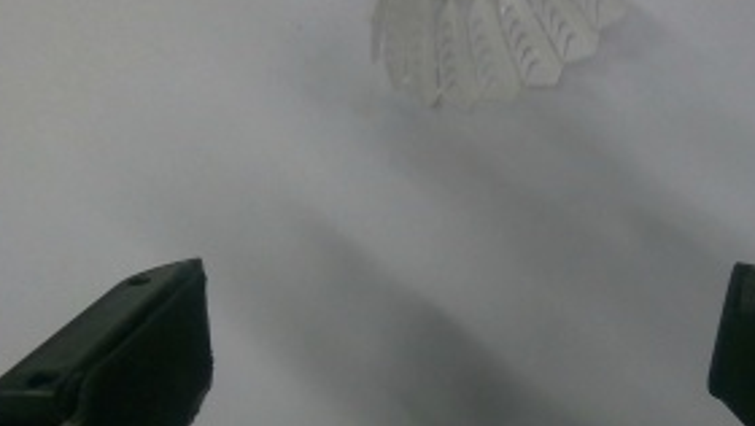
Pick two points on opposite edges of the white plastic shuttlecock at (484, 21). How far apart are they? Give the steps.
Physical size: about 6.7 cm
Endpoints: (373, 21), (608, 21)
Size in pixels = 608 - 373 = 235 px
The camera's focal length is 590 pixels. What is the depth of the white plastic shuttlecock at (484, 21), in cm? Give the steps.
Distance = focal length * physical size / size in pixels = 590 * 6.7 / 235 = 16.8 cm
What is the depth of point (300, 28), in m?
0.169
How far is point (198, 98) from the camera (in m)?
0.167
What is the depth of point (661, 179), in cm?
15.9
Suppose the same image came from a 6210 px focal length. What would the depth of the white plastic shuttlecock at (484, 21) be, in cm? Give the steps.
Distance = focal length * physical size / size in pixels = 6210 * 6.7 / 235 = 177.1 cm
